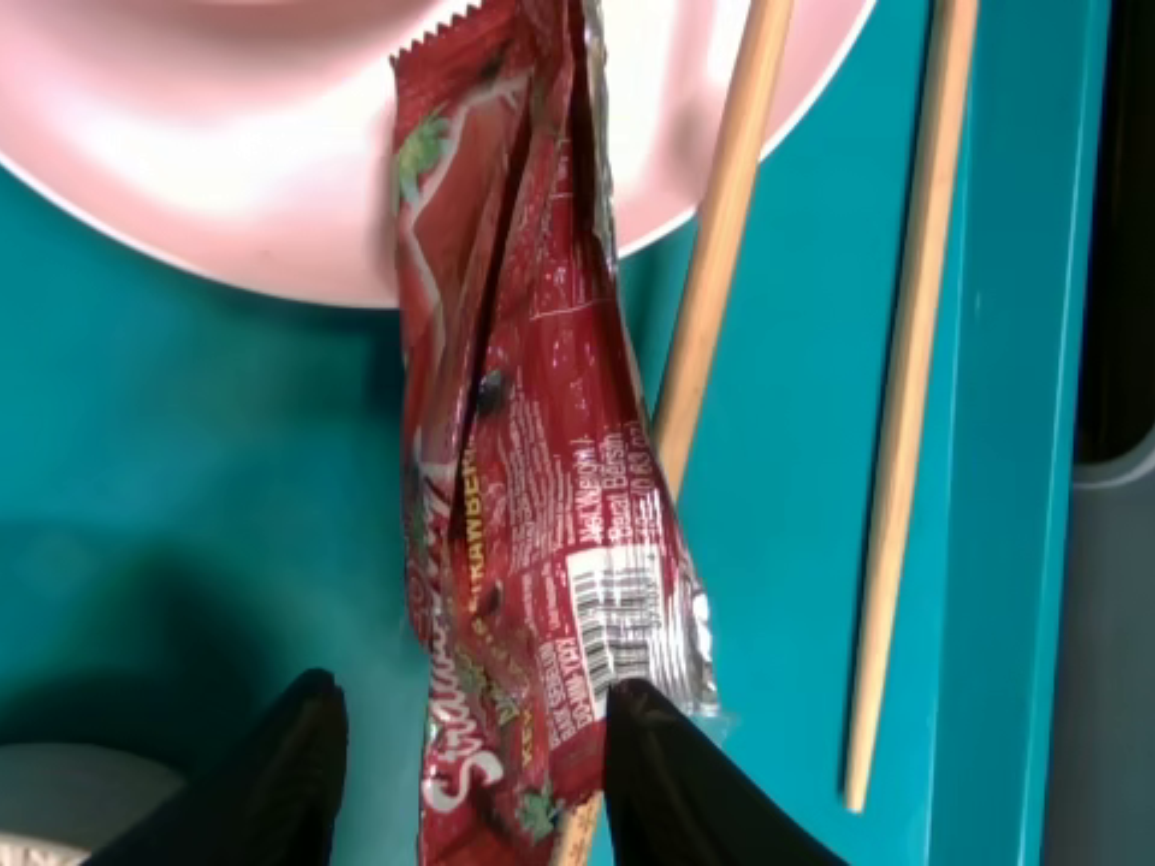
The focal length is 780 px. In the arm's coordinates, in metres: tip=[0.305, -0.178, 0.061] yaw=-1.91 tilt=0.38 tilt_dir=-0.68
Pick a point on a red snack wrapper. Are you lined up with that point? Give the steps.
Red snack wrapper: at (554, 588)
Where the gripper would land: (459, 669)
Gap right in the image ≈ 0.017 m
Gap up in the image ≈ 0.005 m
Image right, in the arm's axes = (cos(yaw), sin(yaw)) = (cos(-1.91), sin(-1.91)) = (-0.333, -0.943)
Image up, in the arm's axes = (-sin(yaw), cos(yaw)) = (0.943, -0.333)
Move = gap right × image right + gap up × image up = 0.017 × (-0.333, -0.943) + 0.005 × (0.943, -0.333) = (-0.001, -0.018) m
New position = tip + move = (0.305, -0.178) + (-0.001, -0.018) = (0.304, -0.196) m
Distance to move = √((-0.001)² + (-0.018)²) = 0.018 m
Lined up (within 0.02 m)? 0.018 < 0.02, so yes
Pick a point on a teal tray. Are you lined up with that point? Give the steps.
Teal tray: at (51, 443)
Where the gripper would land: (459, 669)
Gap right in the image ≈ -0.073 m
Gap up in the image ≈ 0.026 m
Image right, in the arm's axes = (cos(yaw), sin(yaw)) = (cos(-1.91), sin(-1.91)) = (-0.333, -0.943)
Image up, in the arm's axes = (-sin(yaw), cos(yaw)) = (0.943, -0.333)
Move = gap right × image right + gap up × image up = -0.073 × (-0.333, -0.943) + 0.026 × (0.943, -0.333) = (0.049, 0.060) m
New position = tip + move = (0.305, -0.178) + (0.049, 0.060) = (0.354, -0.118) m
Distance to move = √(0.049² + 0.060²) = 0.077 m
Lined up (within 0.02 m)? 0.077 ≥ 0.02, so no
